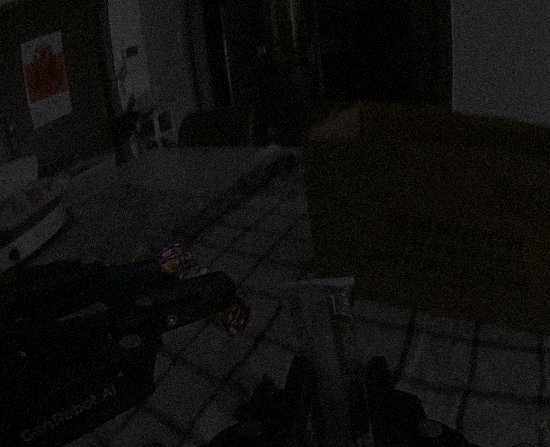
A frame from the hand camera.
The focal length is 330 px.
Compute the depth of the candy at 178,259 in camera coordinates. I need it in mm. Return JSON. {"estimate_mm": 156}
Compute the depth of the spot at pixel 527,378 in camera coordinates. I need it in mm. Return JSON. {"estimate_mm": 171}
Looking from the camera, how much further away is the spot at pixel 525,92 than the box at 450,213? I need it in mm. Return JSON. {"estimate_mm": 728}
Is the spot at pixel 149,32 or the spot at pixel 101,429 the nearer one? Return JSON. {"estimate": "spot at pixel 101,429"}
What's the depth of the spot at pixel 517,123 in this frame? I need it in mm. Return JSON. {"estimate_mm": 254}
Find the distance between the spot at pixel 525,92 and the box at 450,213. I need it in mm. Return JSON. {"estimate_mm": 1214}
